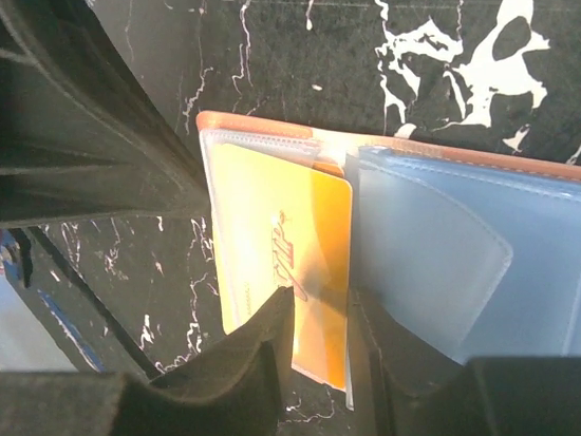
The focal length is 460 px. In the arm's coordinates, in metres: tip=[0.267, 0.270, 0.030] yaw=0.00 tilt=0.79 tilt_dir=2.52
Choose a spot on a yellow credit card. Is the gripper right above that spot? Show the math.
Yellow credit card: pixel (280, 200)
Where the gripper would land: (332, 286)
Offset right in the image ≈ -0.020 m
Offset up in the image ≈ 0.026 m
Image right, in the arm's axes = (cos(yaw), sin(yaw)) = (cos(0.00), sin(0.00)) = (1.000, 0.000)
Image up, in the arm's axes = (-sin(yaw), cos(yaw)) = (0.000, 1.000)
Move = offset right · image right + offset up · image up = -0.020 · (1.000, 0.000) + 0.026 · (0.000, 1.000) = (-0.020, 0.026) m
Target = tip + move = (0.267, 0.270) + (-0.020, 0.026) = (0.247, 0.296) m
Length of the move = √((-0.020)² + 0.026²) = 0.033 m
Lined up (within 0.02 m)? 0.033 ≥ 0.02, so no
